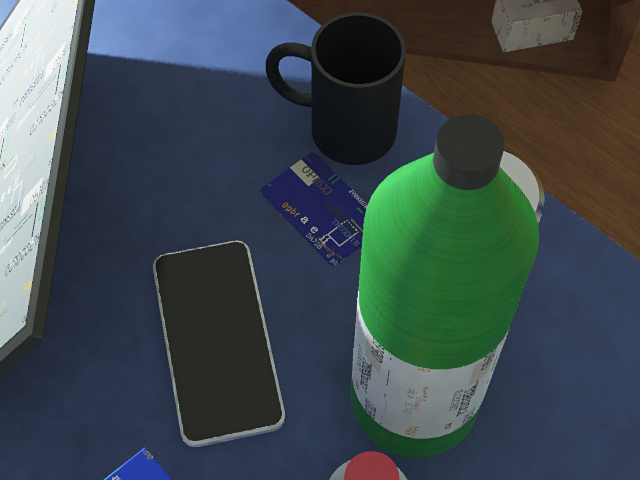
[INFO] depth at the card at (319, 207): 838 mm
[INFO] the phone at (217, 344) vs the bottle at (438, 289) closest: the bottle
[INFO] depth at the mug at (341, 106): 794 mm
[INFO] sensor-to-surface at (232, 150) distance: 863 mm
